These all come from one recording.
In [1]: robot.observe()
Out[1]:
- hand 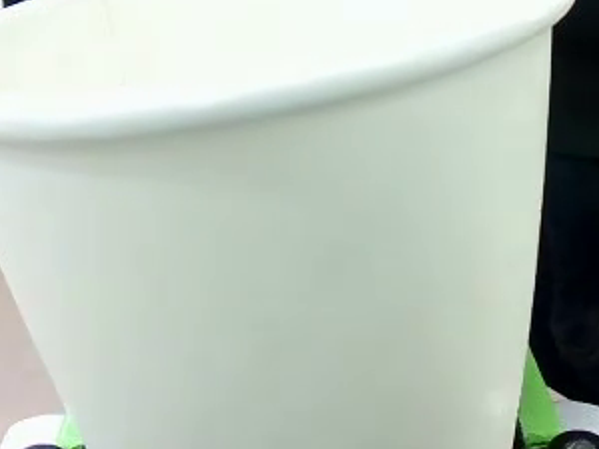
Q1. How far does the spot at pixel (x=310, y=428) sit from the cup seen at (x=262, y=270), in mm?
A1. 23

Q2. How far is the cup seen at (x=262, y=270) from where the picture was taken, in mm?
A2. 69

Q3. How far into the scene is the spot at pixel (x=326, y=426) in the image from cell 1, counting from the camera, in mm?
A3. 81

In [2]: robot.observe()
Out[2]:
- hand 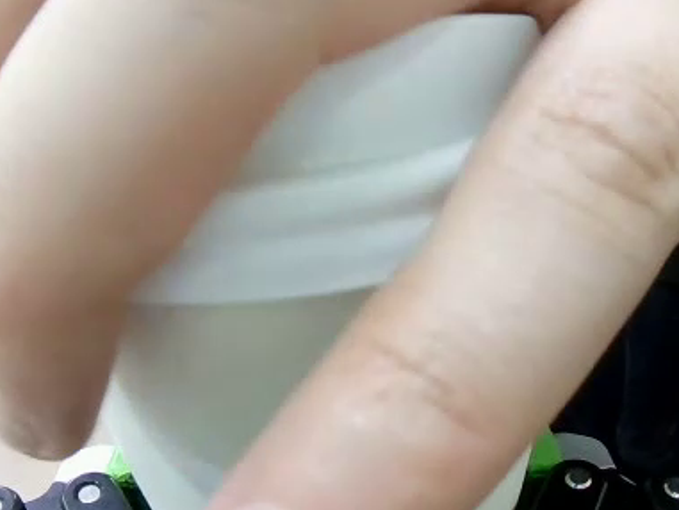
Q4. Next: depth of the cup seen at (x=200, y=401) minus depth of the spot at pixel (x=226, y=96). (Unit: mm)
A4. 29

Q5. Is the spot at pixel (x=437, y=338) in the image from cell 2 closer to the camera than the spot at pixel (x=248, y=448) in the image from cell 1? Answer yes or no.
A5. yes

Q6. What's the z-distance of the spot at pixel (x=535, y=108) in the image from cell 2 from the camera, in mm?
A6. 62

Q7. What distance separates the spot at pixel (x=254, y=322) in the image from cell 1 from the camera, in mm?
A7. 72

